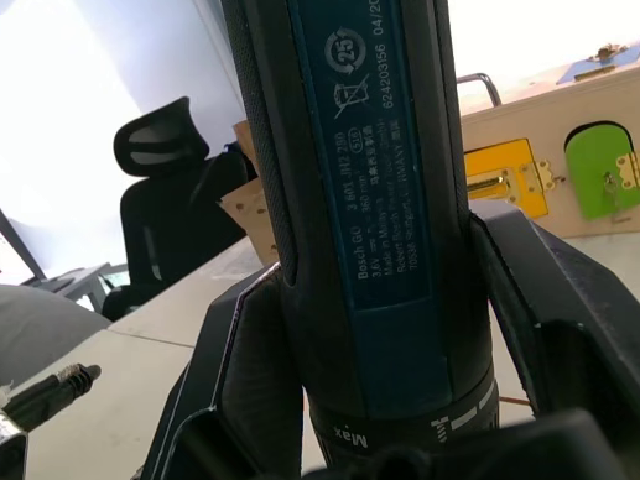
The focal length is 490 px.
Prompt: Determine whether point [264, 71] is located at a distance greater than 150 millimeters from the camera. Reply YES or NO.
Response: NO

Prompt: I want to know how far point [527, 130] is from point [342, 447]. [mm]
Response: 385 millimeters

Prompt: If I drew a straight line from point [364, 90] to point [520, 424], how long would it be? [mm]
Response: 48 millimeters

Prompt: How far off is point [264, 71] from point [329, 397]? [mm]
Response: 53 millimeters

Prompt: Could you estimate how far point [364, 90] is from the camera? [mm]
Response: 65 millimeters

